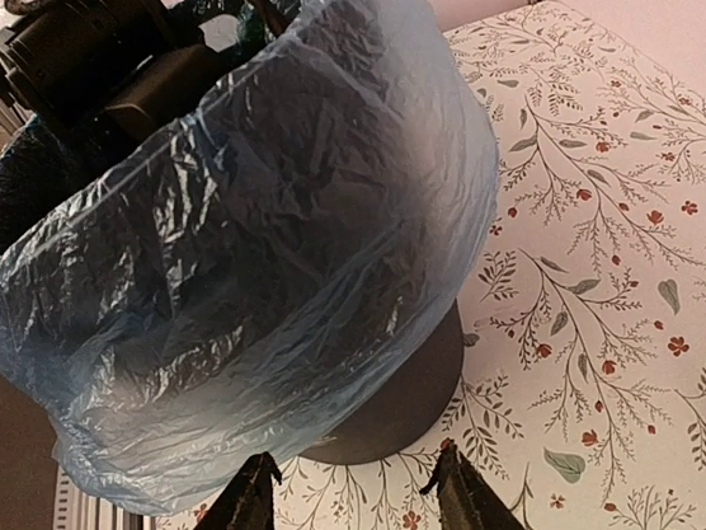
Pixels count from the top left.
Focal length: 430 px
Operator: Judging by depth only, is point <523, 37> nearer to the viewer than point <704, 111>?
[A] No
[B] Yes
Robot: A
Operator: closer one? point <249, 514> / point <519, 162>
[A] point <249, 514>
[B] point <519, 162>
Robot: A
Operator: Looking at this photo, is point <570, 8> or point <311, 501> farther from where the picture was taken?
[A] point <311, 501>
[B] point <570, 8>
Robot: B
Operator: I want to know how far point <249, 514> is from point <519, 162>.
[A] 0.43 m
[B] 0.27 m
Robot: A
